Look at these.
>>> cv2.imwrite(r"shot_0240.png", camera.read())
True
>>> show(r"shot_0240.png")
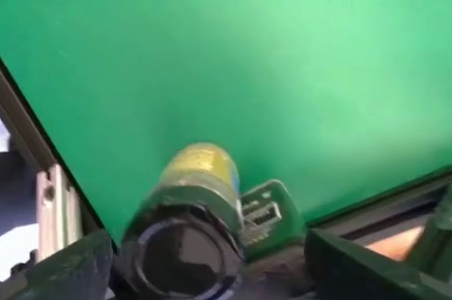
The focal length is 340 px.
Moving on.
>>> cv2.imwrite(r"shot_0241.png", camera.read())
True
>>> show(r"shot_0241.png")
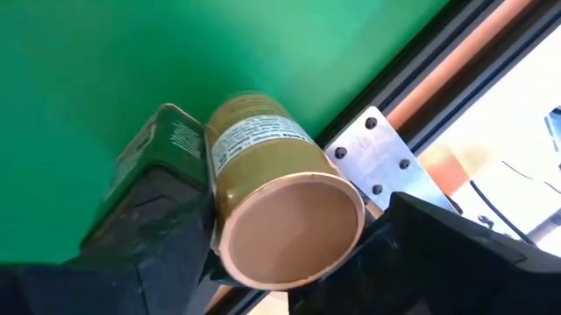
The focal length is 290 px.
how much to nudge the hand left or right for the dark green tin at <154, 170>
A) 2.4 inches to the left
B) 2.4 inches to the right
A
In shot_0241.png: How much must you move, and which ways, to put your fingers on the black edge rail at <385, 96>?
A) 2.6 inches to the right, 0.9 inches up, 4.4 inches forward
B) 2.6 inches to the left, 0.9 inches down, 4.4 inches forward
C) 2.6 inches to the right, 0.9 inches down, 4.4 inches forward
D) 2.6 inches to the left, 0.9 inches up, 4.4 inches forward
A
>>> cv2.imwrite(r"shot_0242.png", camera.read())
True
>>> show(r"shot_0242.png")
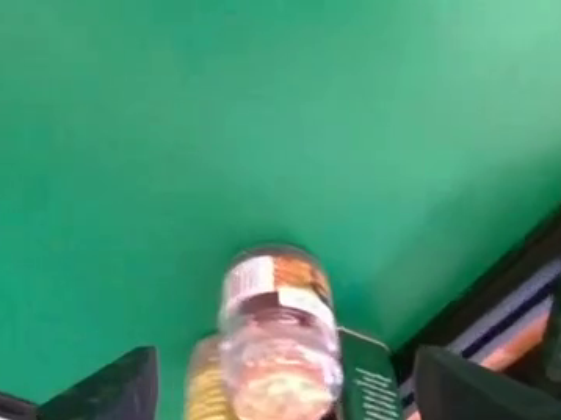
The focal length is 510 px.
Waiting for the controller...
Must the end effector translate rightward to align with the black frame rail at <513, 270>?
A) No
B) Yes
B
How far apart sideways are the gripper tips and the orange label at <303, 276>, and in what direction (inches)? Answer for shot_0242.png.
0.3 inches to the right
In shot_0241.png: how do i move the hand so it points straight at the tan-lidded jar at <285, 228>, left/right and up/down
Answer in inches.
0.3 inches to the left, 0.2 inches down
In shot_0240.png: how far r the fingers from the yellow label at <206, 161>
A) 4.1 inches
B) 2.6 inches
B
